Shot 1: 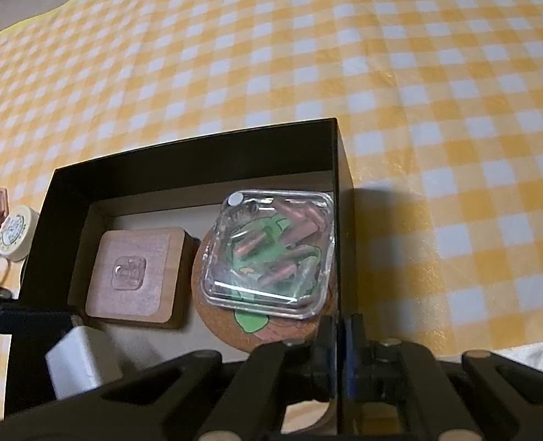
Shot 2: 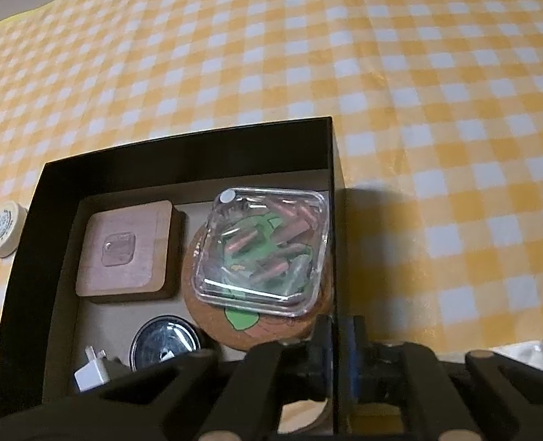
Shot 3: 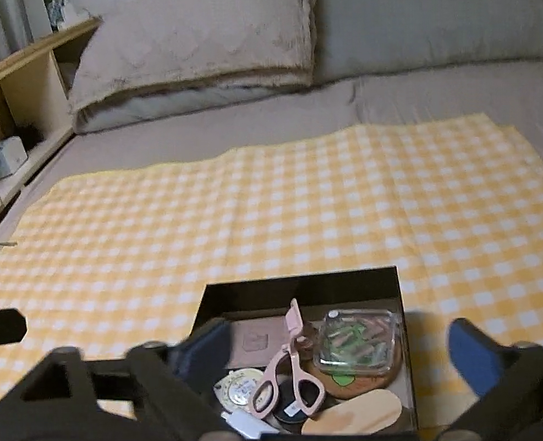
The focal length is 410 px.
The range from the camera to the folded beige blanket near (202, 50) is 38.7 inches.
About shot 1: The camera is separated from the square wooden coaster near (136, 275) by 10.2 inches.
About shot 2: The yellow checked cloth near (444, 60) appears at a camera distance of 11.5 inches.
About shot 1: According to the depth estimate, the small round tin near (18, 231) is 13.0 inches from the camera.
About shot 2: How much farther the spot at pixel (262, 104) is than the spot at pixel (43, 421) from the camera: 10.1 inches.
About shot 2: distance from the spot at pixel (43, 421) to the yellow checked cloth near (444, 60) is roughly 13.3 inches
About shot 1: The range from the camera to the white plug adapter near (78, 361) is 7.0 inches.
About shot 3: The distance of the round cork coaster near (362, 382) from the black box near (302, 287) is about 4.5 inches.
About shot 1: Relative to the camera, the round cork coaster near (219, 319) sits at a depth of 9.3 inches.
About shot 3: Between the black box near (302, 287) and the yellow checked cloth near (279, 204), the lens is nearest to the black box.
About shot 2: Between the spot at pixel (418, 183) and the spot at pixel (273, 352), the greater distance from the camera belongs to the spot at pixel (418, 183).
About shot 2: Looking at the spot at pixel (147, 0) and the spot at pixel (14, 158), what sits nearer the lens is the spot at pixel (14, 158).
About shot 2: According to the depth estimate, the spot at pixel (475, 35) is 11.7 inches from the camera.
